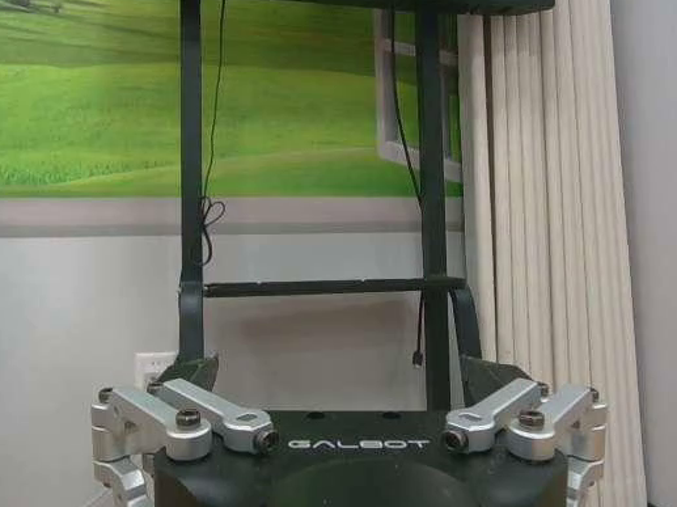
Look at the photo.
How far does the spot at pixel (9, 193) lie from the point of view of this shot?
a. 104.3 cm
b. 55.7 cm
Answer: a
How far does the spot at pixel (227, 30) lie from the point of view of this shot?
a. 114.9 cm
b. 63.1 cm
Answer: a
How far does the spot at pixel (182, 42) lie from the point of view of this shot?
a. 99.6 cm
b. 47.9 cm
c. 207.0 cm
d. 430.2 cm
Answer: a
